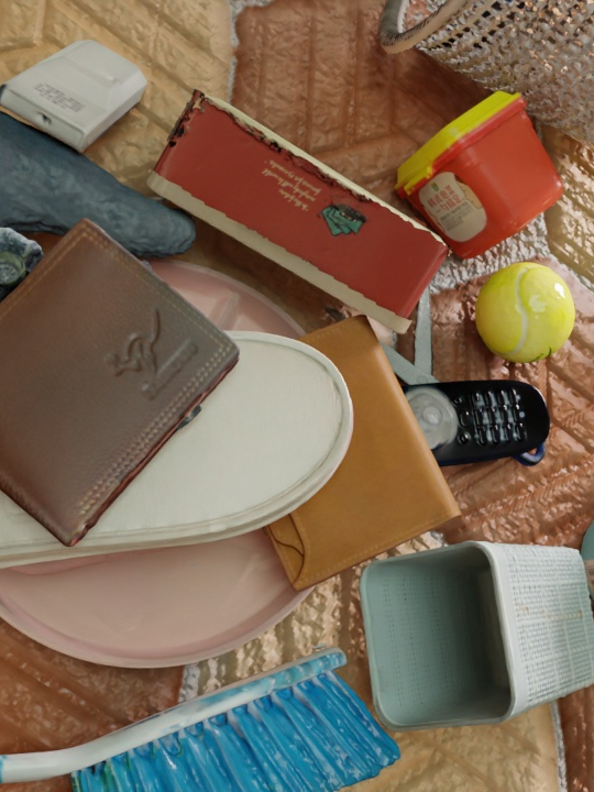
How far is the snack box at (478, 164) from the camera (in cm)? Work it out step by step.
Endpoints: (402, 198), (524, 101)
Physical size ≈ 10.2 cm
Apparent size = √((524 − 402)² + (198 − 101)²) = 156 px
Focal length ≈ 1010 px
Depth = focal length × physical size / apparent size = 1010 × 10.2 / 156 = 66.0 cm
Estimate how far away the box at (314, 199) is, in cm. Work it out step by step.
Endpoints: (169, 135), (426, 286)
Physical size ≈ 17.5 cm
Apparent size = √((426 − 169)² + (286 − 135)²) = 298 px
Depth = focal length × physical size / apparent size = 1010 × 17.5 / 298 = 59.3 cm
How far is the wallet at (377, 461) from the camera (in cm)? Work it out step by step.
Endpoints: (305, 335), (403, 542)
Physical size ≈ 12.8 cm
Apparent size = √((403 − 305)² + (542 − 335)²) = 229 px
Depth = focal length × physical size / apparent size = 1010 × 12.8 / 229 = 56.5 cm
